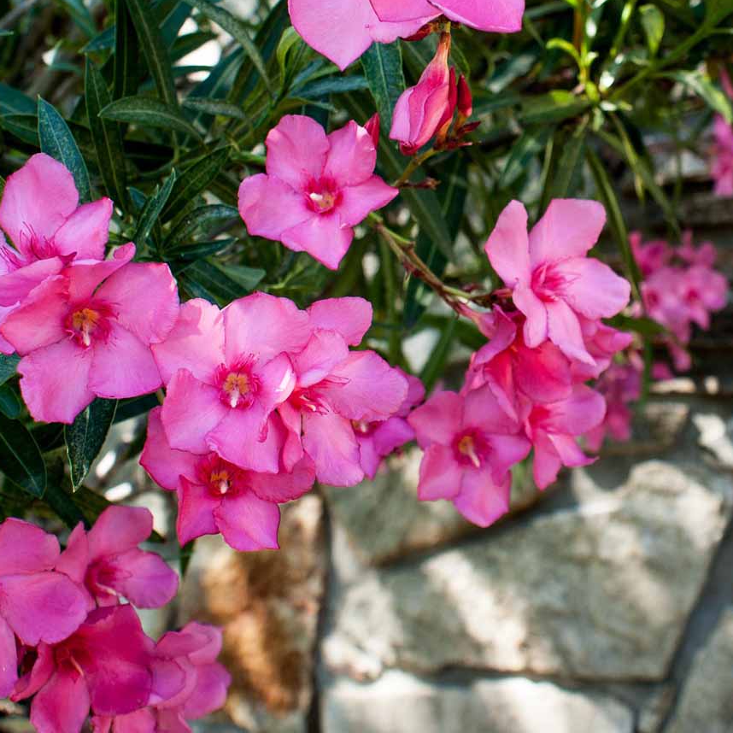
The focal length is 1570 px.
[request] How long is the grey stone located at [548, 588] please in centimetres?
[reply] About 26.8 centimeters.
